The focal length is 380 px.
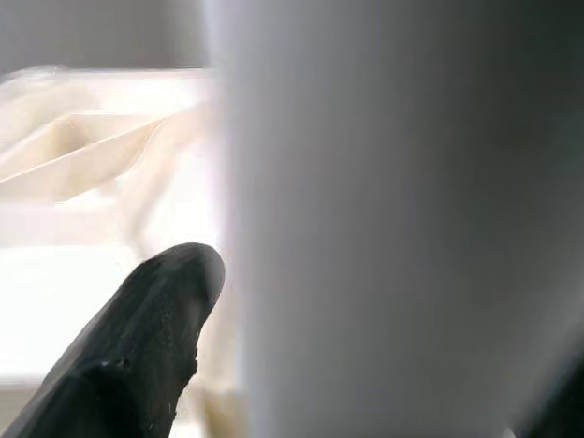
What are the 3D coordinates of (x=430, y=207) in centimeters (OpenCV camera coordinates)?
(2.2, -0.2, 5.8)

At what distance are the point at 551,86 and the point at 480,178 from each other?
1.4 cm

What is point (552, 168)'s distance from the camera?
0.173ft

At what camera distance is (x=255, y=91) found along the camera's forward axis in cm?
7.1

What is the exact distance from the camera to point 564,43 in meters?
0.044

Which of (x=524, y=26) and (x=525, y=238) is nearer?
(x=524, y=26)

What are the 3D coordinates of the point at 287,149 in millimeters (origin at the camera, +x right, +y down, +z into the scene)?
(-1, -12, 67)

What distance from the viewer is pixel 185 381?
0.271 ft

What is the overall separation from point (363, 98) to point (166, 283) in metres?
0.049

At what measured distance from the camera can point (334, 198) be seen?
2.48 inches

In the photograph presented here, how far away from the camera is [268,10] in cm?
6.3

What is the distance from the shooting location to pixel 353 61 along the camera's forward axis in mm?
54

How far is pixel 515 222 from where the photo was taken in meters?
0.062

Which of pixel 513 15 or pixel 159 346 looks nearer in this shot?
pixel 513 15

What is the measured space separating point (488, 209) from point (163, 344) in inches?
2.41

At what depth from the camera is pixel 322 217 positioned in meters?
0.065

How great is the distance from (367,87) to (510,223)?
3.3 cm

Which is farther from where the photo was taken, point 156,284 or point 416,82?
point 156,284

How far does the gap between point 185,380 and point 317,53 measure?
2.78 inches

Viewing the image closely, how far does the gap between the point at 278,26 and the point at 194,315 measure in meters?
0.059

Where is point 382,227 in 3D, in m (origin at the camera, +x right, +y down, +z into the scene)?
(0.015, 0.001, 0.062)
